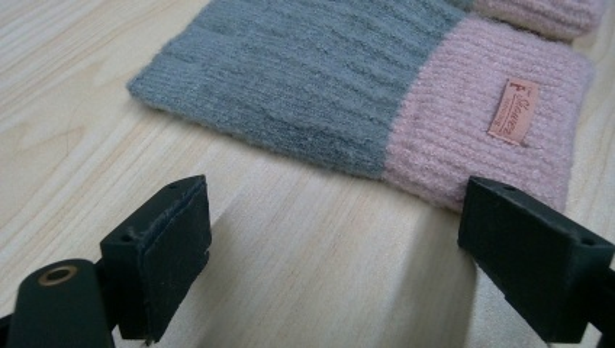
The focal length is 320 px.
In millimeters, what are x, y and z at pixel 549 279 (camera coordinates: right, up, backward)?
(49, -21, -64)

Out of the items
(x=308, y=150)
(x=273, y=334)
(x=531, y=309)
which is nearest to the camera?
(x=531, y=309)

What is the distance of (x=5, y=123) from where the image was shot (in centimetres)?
12.4

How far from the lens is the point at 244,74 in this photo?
0.410 ft

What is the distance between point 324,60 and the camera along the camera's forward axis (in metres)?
0.127

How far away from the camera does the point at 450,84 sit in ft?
0.391

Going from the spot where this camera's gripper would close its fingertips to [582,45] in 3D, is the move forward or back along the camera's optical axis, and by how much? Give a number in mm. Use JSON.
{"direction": "forward", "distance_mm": 33}

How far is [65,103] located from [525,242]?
6.51 inches

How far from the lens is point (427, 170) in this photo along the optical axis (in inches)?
4.22

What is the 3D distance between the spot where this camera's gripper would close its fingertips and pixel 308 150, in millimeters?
19

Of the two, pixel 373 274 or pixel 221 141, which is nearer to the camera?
pixel 373 274

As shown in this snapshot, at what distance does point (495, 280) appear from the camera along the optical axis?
0.254 feet

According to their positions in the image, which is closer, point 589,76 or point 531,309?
point 531,309

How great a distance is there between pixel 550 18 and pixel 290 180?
0.131 meters

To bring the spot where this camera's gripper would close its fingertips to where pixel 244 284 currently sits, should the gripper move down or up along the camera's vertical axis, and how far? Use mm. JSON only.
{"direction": "down", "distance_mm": 27}

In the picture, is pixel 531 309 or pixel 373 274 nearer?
pixel 531 309

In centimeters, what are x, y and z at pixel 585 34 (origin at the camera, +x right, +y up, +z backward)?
(12.2, 6.1, -13.7)

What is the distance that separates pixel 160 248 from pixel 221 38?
104 millimetres

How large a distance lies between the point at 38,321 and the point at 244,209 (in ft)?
0.210

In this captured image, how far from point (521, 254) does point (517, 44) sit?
10.1 centimetres

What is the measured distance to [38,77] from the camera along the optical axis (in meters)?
0.135

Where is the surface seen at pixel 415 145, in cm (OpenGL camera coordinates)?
(3.7, 1.0, -10.8)

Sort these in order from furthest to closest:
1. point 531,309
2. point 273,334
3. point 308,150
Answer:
point 308,150
point 273,334
point 531,309

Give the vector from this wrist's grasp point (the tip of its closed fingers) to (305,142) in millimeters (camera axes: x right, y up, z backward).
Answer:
(-10, 19, -1)

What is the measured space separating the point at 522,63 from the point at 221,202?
128mm

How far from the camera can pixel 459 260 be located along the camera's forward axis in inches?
3.97

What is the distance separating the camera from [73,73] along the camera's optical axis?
0.137 metres
